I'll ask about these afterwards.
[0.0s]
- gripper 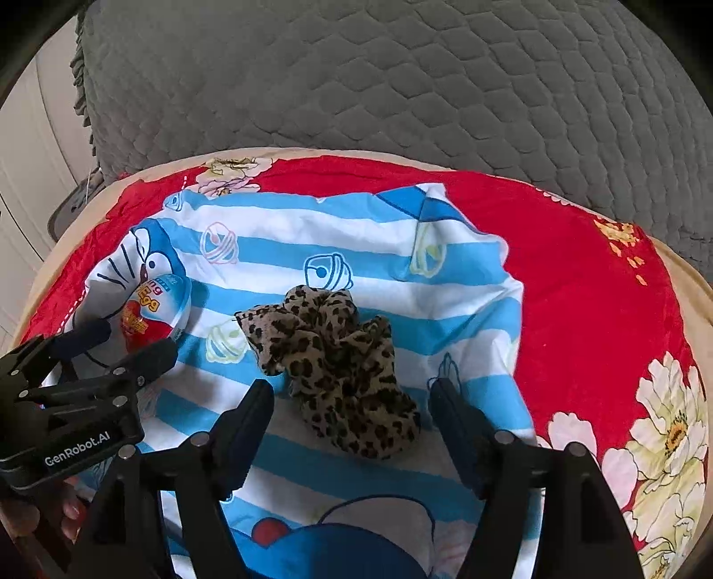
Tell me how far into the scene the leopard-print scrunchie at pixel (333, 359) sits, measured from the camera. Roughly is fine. 12 cm.
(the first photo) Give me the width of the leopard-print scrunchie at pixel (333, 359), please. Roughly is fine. 6 cm.
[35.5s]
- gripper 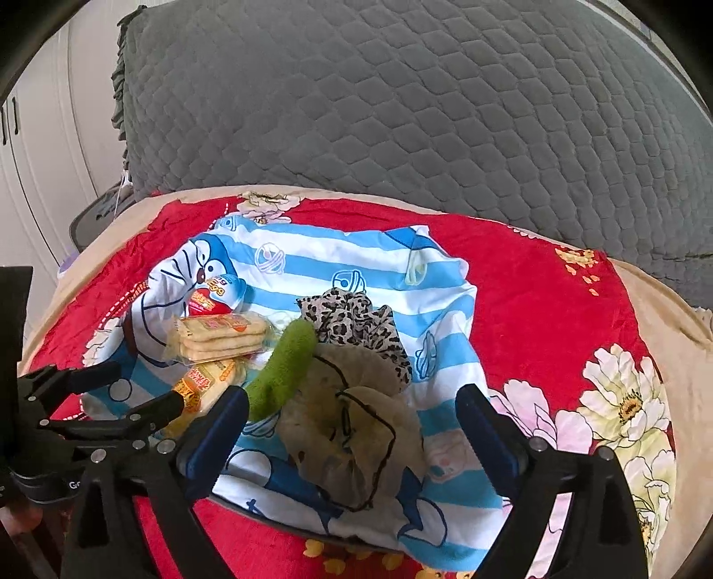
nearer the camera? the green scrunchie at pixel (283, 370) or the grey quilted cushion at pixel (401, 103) The green scrunchie.
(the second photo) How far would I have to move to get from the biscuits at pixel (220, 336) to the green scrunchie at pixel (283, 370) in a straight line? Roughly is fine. 7 cm.
